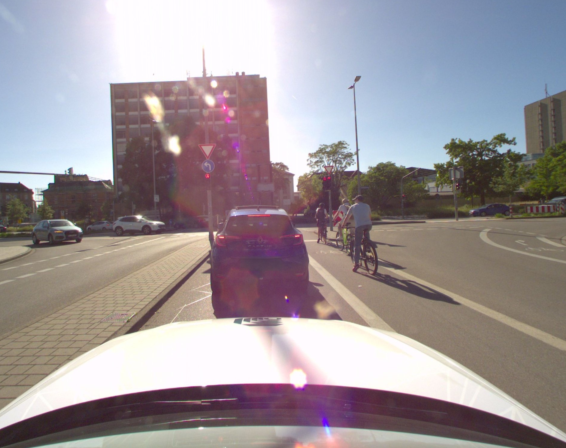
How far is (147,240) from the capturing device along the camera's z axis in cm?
1678

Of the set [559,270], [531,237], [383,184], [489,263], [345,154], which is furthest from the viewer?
[345,154]

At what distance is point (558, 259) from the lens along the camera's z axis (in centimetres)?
868

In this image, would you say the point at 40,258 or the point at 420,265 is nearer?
the point at 420,265

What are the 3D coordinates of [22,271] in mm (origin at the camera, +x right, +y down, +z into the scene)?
(-7835, 1413, 8029)

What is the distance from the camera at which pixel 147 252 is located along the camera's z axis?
10.8 m

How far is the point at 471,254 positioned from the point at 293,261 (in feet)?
23.0

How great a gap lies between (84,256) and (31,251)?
259 inches

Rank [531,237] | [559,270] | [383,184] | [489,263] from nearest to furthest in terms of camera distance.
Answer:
[559,270] → [489,263] → [531,237] → [383,184]

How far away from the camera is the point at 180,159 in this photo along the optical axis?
158 feet

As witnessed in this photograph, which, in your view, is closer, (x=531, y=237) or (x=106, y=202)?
(x=531, y=237)

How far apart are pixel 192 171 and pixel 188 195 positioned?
172 inches

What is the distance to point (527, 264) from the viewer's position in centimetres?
808

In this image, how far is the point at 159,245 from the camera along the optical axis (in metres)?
13.3

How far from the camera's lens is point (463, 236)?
14.0 meters

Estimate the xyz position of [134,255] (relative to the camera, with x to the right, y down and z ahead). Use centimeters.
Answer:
(-548, 113, 1019)

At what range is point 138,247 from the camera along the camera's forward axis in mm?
12922

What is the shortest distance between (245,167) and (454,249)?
71633mm

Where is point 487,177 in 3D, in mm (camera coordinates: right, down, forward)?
(28975, -6700, 44857)

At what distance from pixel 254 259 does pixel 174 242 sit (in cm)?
1086

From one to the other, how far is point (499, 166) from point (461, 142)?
6.21 meters

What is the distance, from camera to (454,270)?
24.4ft
